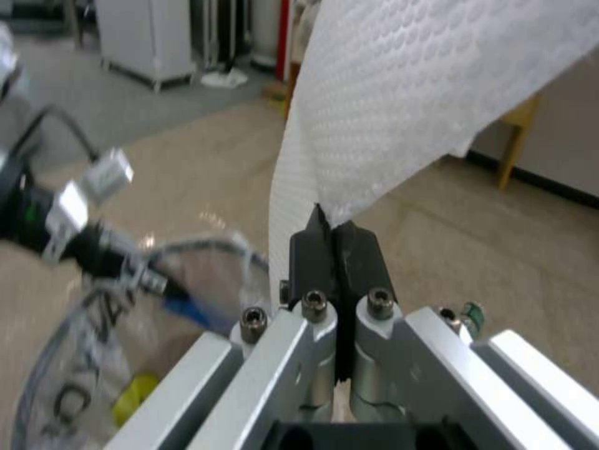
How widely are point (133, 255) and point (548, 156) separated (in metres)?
2.03

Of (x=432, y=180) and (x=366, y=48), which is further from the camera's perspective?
(x=432, y=180)

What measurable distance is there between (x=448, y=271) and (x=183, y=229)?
0.91 metres

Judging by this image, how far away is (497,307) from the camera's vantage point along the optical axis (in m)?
0.96

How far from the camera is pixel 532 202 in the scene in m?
1.53

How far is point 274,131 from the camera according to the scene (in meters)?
1.76

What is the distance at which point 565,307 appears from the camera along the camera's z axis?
100.5 centimetres

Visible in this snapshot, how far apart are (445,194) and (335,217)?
149.4 centimetres

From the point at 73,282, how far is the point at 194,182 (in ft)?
1.77

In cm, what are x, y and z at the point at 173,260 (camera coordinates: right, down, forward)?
(-15.2, 3.1, 35.9)

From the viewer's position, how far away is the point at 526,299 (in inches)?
39.71

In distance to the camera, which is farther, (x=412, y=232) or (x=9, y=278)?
(x=412, y=232)

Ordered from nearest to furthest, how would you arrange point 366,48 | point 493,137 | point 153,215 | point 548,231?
point 366,48, point 153,215, point 548,231, point 493,137

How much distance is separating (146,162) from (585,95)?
211.2 centimetres

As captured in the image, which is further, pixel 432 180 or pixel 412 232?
pixel 432 180

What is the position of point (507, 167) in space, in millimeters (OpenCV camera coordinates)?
(1054, -222, 1559)

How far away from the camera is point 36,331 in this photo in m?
0.70

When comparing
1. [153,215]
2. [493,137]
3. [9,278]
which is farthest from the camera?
[493,137]

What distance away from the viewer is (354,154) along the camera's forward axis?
0.394 ft

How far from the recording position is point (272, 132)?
1741 millimetres

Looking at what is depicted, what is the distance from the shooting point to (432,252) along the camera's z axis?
1.12 m

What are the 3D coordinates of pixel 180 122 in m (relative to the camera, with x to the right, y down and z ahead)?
(-0.669, -0.425, 1.676)

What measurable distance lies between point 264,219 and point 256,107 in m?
1.11
